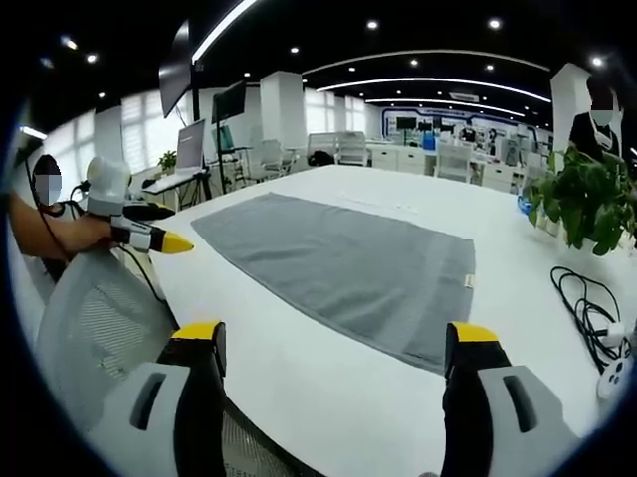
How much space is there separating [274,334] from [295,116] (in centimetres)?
489.6

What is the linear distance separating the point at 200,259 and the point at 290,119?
4590 millimetres

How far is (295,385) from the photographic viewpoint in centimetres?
16.9

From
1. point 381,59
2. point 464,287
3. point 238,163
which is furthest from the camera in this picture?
point 381,59

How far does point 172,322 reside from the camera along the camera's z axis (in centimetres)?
22.7

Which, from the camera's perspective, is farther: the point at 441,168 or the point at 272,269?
the point at 441,168

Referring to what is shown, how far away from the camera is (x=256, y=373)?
0.178 metres

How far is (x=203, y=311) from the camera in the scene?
0.254 m

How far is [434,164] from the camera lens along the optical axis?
261.7cm

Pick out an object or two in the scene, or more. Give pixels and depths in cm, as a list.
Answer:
- small pale tag (468, 281): 28.6 cm

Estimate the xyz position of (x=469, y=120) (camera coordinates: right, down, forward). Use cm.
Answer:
(433.5, -349.8, 482.4)

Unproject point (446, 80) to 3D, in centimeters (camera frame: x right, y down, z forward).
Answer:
(279.8, -366.1, 350.5)

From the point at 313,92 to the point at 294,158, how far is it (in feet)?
10.140

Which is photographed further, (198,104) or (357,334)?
(198,104)

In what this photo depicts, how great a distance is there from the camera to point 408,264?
0.345m

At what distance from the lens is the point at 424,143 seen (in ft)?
10.022

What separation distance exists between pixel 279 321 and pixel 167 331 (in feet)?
0.572

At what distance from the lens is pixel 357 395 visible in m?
0.156
